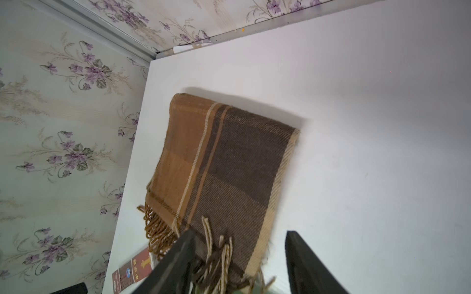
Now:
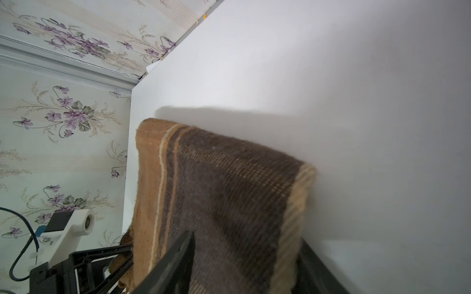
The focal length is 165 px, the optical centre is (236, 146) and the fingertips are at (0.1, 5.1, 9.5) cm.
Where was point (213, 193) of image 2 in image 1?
[251, 138]
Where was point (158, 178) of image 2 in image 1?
[200, 133]
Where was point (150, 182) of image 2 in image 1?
[189, 136]
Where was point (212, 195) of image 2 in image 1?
[250, 139]
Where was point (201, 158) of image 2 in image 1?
[244, 122]
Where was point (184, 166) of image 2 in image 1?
[229, 126]
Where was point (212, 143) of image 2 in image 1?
[251, 116]
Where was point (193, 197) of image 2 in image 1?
[235, 142]
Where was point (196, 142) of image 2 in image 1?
[240, 114]
